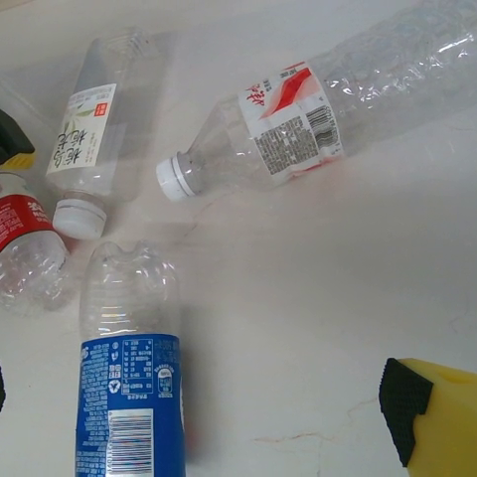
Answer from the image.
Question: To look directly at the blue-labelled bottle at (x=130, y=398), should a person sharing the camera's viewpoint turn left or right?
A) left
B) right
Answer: A

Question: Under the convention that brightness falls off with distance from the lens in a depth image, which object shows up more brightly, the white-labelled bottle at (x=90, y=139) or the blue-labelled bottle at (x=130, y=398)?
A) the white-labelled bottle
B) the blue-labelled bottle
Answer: B

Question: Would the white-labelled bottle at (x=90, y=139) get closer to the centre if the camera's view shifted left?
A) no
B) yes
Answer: B

